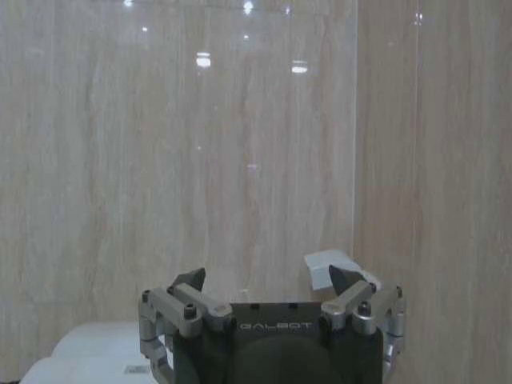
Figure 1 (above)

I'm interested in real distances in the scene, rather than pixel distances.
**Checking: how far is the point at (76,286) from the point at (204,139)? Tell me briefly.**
Approximately 44.2 centimeters.

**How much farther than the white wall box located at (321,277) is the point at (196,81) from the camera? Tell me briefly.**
The point at (196,81) is farther by 10.9 centimeters.

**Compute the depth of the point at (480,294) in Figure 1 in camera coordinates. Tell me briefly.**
33.5 centimeters, roughly.

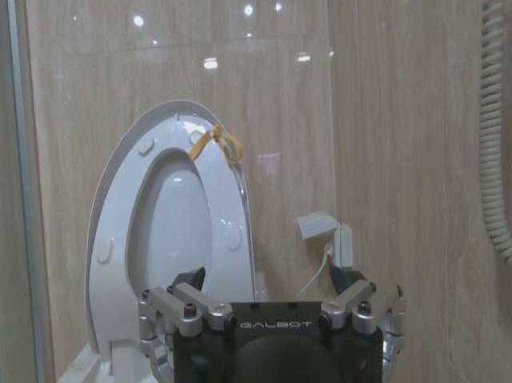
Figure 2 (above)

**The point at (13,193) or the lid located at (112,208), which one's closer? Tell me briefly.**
That would be the lid located at (112,208).

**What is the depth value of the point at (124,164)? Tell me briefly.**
The point at (124,164) sits about 62.6 centimeters away.

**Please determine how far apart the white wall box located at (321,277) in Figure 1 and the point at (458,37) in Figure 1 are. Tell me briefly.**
Straight line: 39.7 centimeters.

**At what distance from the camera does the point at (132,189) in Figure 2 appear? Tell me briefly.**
Somewhere near 61.0 centimeters.

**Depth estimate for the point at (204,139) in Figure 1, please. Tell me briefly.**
Roughly 68.7 centimeters from the viewpoint.

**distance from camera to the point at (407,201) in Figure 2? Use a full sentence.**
The camera is 48.5 centimeters from the point at (407,201) in Figure 2.

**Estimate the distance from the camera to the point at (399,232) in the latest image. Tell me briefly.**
51.4 centimeters.

